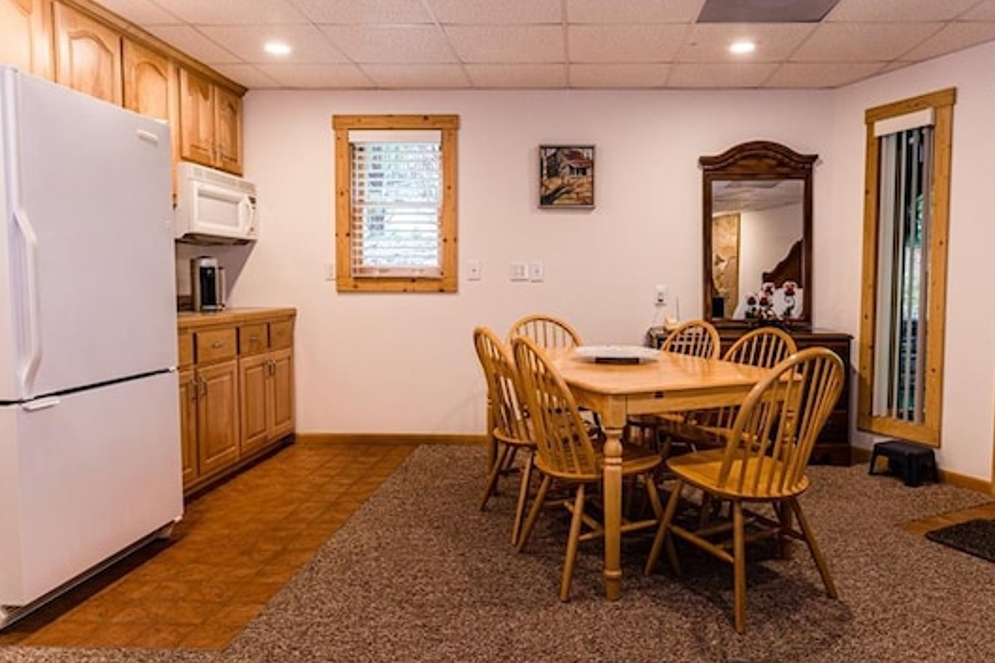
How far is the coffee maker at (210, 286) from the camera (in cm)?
400.8
